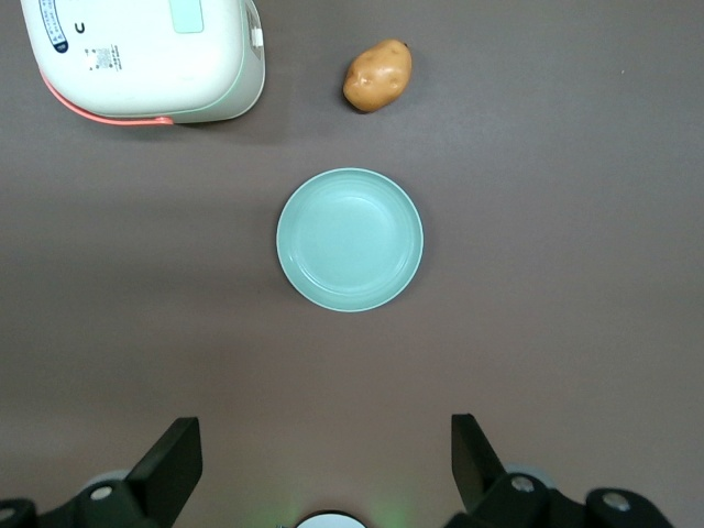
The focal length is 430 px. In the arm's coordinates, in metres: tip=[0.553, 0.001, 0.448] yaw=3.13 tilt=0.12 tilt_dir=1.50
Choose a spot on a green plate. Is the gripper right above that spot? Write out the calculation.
Green plate: at (350, 230)
Where the gripper would land: (353, 224)
Offset right in the image: about -0.004 m
Offset up in the image: about -0.008 m
Image right, in the arm's axes = (cos(yaw), sin(yaw)) = (cos(3.13), sin(3.13)) = (-1.000, 0.012)
Image up, in the arm's axes = (-sin(yaw), cos(yaw)) = (-0.012, -1.000)
Move = offset right * image right + offset up * image up = -0.004 * (-1.000, 0.012) + (-0.008) * (-0.012, -1.000) = (0.004, 0.008) m
Goal = tip + move = (0.553, 0.001) + (0.004, 0.008) = (0.557, 0.009) m
Distance to move = sqrt(0.004^2 + 0.008^2) = 0.009 m
Lined up (within 0.02 m)? 0.009 < 0.02, so yes
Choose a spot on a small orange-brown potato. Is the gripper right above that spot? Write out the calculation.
Small orange-brown potato: at (377, 79)
Where the gripper would land: (353, 224)
Offset right in the image: about 0.036 m
Offset up in the image: about 0.178 m
Image right, in the arm's axes = (cos(yaw), sin(yaw)) = (cos(3.13), sin(3.13)) = (-1.000, 0.012)
Image up, in the arm's axes = (-sin(yaw), cos(yaw)) = (-0.012, -1.000)
Move = offset right * image right + offset up * image up = 0.036 * (-1.000, 0.012) + 0.178 * (-0.012, -1.000) = (-0.038, -0.178) m
Goal = tip + move = (0.553, 0.001) + (-0.038, -0.178) = (0.515, -0.177) m
Distance to move = sqrt((-0.038)^2 + (-0.178)^2) = 0.182 m
Lined up (within 0.02 m)? 0.182 >= 0.02, so no
